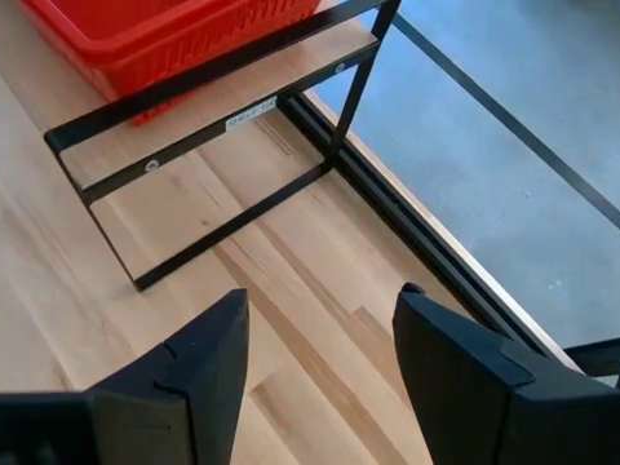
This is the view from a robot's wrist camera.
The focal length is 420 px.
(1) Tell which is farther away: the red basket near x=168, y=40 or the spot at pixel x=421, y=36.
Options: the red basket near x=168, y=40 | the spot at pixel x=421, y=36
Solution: the spot at pixel x=421, y=36
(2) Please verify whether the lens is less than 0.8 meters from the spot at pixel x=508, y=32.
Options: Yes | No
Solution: No
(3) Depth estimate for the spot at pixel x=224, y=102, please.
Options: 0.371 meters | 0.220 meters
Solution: 0.220 meters
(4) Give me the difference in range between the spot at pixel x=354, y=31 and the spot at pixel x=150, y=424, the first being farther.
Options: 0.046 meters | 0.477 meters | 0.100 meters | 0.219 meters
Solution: 0.219 meters
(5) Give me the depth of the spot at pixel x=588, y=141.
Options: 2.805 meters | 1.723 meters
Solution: 1.723 meters
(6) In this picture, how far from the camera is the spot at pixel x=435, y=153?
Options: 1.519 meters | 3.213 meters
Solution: 1.519 meters
